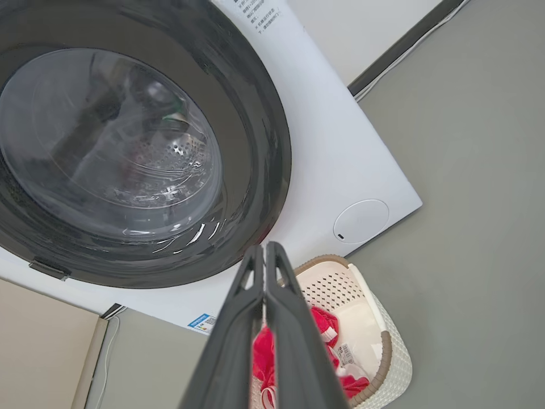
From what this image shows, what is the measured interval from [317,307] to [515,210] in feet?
1.17

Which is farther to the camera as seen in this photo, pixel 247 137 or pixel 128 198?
pixel 128 198

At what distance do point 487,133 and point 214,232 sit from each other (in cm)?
52.4

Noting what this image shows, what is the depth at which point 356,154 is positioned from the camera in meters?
0.43

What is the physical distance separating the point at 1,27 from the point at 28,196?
23.7 cm

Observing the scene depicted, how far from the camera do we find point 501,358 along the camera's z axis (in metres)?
0.36

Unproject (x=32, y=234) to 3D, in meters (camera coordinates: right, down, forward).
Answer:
(-0.374, 0.047, 0.413)

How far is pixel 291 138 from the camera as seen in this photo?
1.288 feet

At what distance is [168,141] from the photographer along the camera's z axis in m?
0.42

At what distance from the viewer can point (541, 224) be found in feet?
1.31

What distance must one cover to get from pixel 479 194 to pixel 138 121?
55.6 centimetres

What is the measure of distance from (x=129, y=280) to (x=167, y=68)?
373 mm

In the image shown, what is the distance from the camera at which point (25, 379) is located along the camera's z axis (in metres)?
0.94

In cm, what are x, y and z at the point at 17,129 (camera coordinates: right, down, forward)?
(-33.8, -10.0, 34.8)

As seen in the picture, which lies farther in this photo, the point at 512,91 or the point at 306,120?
the point at 512,91

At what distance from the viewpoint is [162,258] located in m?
0.48

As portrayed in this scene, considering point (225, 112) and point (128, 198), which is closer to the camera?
point (225, 112)

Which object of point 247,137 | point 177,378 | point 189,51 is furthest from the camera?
point 177,378

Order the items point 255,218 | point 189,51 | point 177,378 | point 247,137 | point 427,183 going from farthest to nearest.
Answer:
point 177,378
point 427,183
point 255,218
point 247,137
point 189,51

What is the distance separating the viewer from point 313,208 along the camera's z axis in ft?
1.59

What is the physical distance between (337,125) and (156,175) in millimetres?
291

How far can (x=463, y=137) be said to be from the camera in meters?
0.55

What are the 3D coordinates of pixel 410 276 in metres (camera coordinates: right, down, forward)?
(0.237, 0.125, 0.492)
